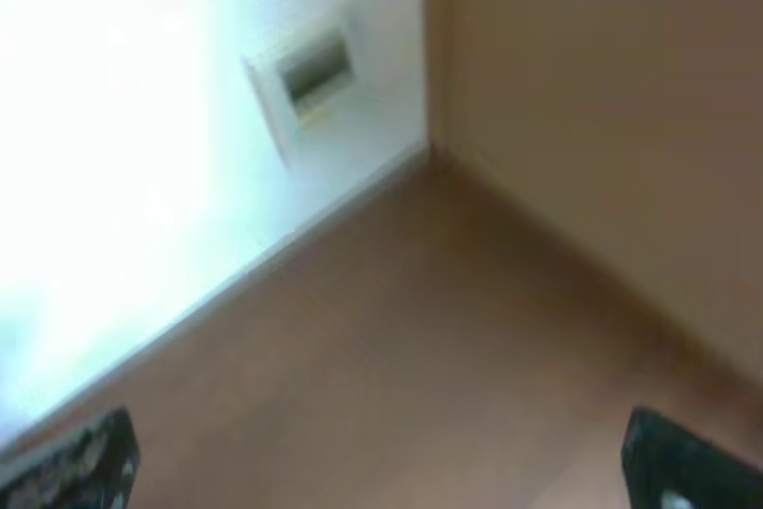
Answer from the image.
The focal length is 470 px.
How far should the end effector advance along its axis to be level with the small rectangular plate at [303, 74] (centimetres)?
~43.3 centimetres
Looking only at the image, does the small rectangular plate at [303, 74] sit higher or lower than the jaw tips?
higher
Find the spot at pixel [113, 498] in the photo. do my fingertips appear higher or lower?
higher
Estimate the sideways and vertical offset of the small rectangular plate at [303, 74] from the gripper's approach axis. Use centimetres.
8.3 centimetres to the left; 4.4 centimetres up
